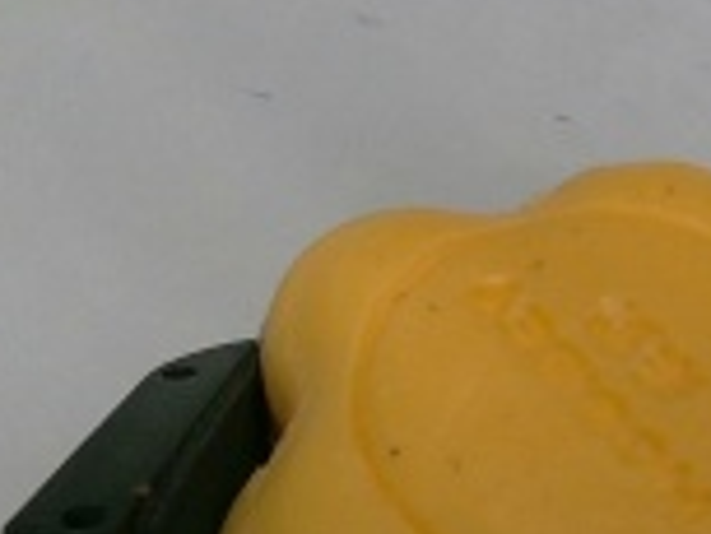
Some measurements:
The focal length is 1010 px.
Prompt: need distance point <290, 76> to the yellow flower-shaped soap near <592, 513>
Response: Somewhere around 4.5 inches.

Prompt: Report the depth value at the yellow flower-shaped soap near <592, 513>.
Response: The camera is 2.6 inches from the yellow flower-shaped soap near <592, 513>.

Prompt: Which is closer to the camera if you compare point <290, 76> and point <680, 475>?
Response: Point <680, 475> is closer.

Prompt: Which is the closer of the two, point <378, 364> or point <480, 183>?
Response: Point <378, 364> is nearer the lens.

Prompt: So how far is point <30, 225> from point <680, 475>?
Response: approx 4.6 inches

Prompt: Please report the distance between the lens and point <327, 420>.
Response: I'd estimate 2.9 inches.

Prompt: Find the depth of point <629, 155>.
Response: Close to 6.0 inches.

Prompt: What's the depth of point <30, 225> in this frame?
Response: Estimated at 6.2 inches.

